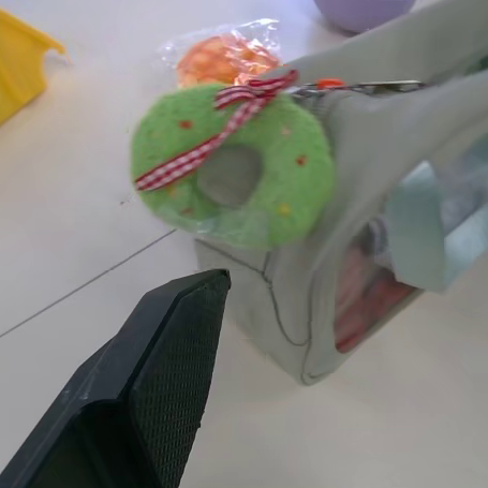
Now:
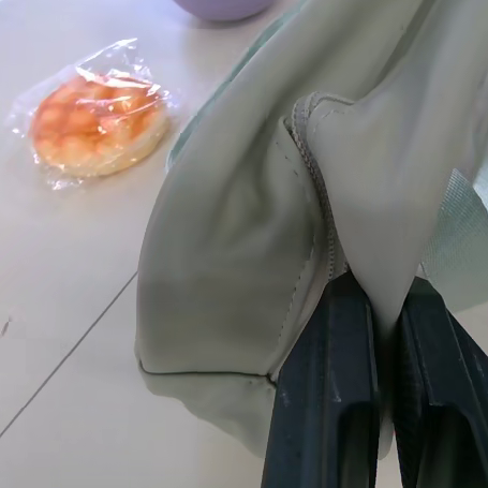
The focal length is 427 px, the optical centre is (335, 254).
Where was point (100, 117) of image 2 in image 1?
[240, 72]
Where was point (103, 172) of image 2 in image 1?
hidden
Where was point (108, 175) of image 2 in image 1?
hidden
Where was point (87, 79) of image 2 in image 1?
[237, 40]
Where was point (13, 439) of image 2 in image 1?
[114, 274]
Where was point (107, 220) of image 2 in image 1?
hidden
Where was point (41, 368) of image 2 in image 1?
[143, 234]
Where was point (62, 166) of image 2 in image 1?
hidden
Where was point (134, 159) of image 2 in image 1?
hidden
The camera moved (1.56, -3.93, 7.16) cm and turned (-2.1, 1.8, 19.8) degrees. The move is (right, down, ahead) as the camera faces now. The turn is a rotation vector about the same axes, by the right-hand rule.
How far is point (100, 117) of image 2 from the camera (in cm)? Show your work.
Same point in image 1: (240, 72)
Lens distortion: small
Corrected for the turn = (240, 72) rotated by (2.1, -1.8, -19.8) degrees = (164, 98)
Disparity in x = 164 - 100 = 64 px
Pixels from centre = 164 - 335 = -171 px
Depth = (focal length * move right - pixels from centre * move ahead) / disparity = (427 * 1.56 - (-171) * 7.16) / 64 = (666.12 - (-1224.36)) / 64 = 1890.48 / 64 = 29.5 cm
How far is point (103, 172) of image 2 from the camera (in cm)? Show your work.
Same point in image 1: hidden, so can't triangulate
Depth: about 30.2 cm
